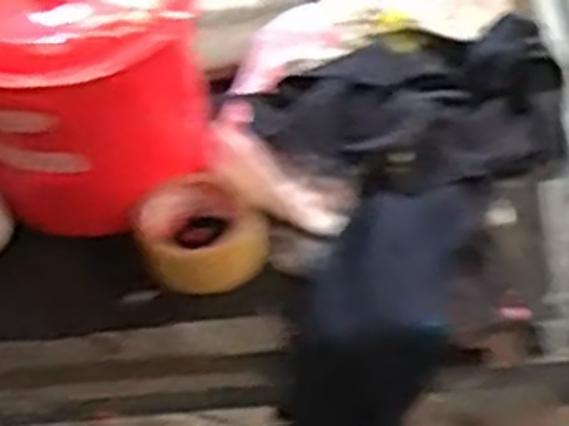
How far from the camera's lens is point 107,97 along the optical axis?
0.810 m

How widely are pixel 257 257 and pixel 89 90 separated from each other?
0.203 meters

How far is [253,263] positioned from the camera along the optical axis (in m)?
0.907

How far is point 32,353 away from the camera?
0.875 metres

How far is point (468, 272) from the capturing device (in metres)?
0.911

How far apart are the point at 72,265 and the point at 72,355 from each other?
0.077m

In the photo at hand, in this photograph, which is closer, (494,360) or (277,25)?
(494,360)

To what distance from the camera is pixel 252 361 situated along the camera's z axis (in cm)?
89.7

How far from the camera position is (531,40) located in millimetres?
1011

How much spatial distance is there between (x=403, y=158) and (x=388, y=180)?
0.022 m

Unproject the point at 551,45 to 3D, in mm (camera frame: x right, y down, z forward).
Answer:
(248, -156, 1022)

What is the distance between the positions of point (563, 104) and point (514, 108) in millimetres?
43

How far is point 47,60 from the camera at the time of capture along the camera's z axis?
0.806 metres

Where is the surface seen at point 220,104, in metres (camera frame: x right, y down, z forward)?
(-0.056, -0.096, 0.990)

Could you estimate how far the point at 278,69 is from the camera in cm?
102.7

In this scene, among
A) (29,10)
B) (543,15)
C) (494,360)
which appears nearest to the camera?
(29,10)

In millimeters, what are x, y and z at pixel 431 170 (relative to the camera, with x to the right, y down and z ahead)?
(122, -35, 919)

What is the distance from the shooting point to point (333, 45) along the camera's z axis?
102.0 cm

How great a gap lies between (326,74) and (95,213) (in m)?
0.239

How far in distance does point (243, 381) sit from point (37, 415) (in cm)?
16.5

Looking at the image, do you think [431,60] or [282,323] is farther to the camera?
[431,60]

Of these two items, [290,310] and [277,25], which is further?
[277,25]

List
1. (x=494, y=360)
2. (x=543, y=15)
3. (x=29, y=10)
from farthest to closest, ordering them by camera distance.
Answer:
(x=543, y=15), (x=494, y=360), (x=29, y=10)
